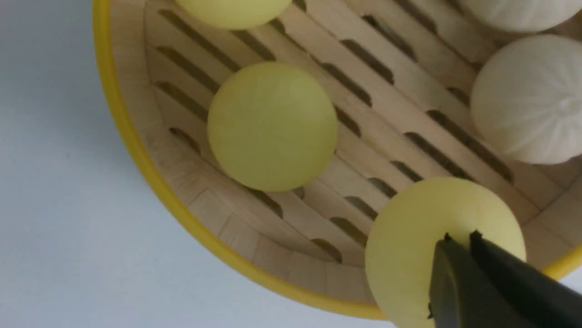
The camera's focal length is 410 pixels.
Input: what's the real distance the spot at (530, 286) to the spot at (303, 297)
Output: Around 4.2in
Input: So how far away from us is the spot at (548, 212) in this picture?
Output: Around 7.4in
Input: Does the spot at (389, 219) sit beyond the 10in mark from the camera?
Output: No
Input: does the spot at (316, 170) sit closer to the lens than the spot at (55, 87) does
Output: Yes
